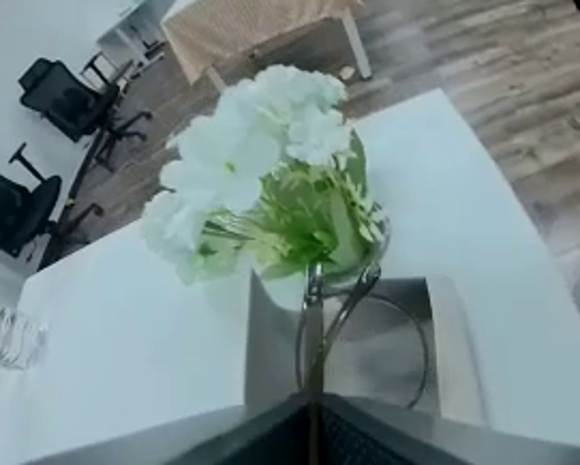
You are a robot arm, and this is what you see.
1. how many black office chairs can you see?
two
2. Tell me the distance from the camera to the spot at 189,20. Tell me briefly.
Estimated at 125.6 cm.
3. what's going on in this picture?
a gripper is reaching over a white table toward an open box and a bunch of white flowers, with an office-like room behind.
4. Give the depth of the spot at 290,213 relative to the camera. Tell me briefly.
Looks like 17.5 cm.
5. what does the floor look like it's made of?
it looks like wood or wood-effect planks.
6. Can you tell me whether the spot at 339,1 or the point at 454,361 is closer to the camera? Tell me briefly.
Going with the point at 454,361.
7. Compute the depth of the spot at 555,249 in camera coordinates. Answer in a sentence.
It's roughly 72.2 cm from the lens.
